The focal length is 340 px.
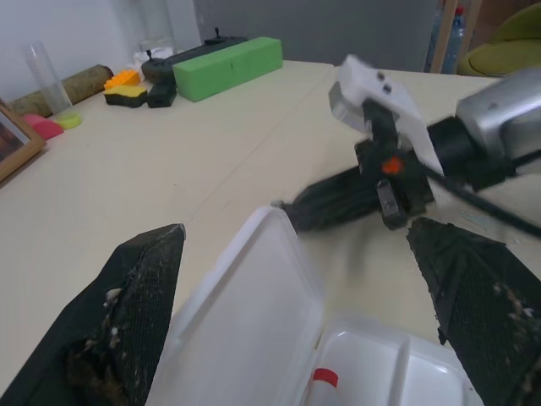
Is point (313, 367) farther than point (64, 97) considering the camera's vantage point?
No

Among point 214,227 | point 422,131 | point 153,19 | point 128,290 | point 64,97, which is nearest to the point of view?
point 128,290

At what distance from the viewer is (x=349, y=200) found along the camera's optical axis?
0.238 meters

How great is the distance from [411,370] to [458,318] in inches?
5.87

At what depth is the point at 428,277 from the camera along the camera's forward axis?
9.1 cm

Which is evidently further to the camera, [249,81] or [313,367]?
[249,81]

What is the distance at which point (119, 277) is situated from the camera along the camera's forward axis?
0.220 feet

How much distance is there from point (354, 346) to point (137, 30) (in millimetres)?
764

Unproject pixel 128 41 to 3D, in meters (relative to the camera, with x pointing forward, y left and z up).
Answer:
(0.711, 0.303, 0.349)

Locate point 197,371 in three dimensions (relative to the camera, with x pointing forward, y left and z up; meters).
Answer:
(0.133, 0.029, -0.067)

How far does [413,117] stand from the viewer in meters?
0.190

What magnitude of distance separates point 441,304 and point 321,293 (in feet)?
0.499

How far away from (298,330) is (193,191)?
211mm

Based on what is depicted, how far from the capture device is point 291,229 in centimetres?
19.7

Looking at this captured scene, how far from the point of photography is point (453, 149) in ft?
0.675

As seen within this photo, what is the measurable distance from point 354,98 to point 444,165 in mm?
74

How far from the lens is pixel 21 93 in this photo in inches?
22.09

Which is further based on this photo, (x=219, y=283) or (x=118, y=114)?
(x=118, y=114)

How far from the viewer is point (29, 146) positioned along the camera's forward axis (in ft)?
1.486

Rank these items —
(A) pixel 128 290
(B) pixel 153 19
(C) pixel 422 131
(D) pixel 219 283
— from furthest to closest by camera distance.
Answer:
(B) pixel 153 19 > (C) pixel 422 131 > (D) pixel 219 283 > (A) pixel 128 290

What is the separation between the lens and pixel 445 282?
0.082 m

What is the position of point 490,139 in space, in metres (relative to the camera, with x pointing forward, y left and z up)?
(0.193, -0.129, 0.038)

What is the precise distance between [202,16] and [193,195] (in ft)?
2.250
